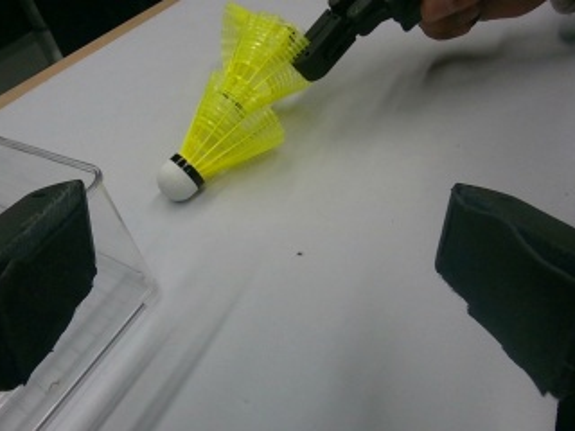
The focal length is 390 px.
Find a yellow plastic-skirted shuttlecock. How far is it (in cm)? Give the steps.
Position in the image: (236, 131)
Edge pixels: (202, 99), (282, 131)
Size in pixels = √((282 - 202)² + (131 - 99)²) = 86 px
Physical size ≈ 5.8 cm
Depth = focal length × physical size / size in pixels = 390 × 5.8 / 86 = 26.3 cm
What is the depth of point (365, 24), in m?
0.246
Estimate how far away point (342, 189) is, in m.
0.234
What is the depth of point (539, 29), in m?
0.329
